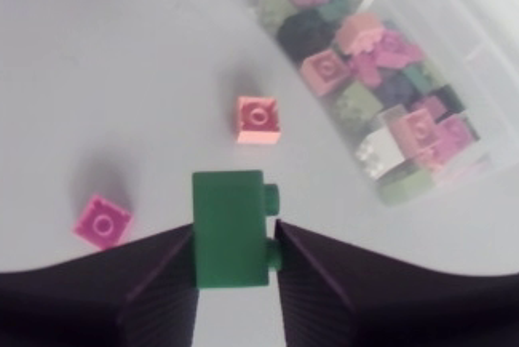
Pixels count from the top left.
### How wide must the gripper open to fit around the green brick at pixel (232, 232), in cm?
2.0 cm

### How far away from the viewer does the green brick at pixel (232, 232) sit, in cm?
9.7 cm

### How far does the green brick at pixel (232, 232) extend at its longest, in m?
0.032 m

